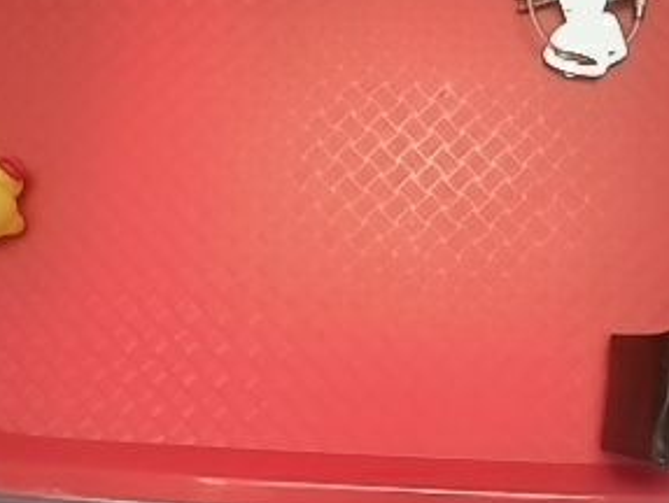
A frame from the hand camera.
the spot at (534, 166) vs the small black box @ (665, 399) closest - the small black box @ (665, 399)
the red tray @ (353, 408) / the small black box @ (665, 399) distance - 0.111m
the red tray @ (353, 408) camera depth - 0.283m
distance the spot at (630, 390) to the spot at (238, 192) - 0.158m
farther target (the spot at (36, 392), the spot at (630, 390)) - the spot at (36, 392)
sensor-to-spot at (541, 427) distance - 0.278m
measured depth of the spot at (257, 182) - 0.296m
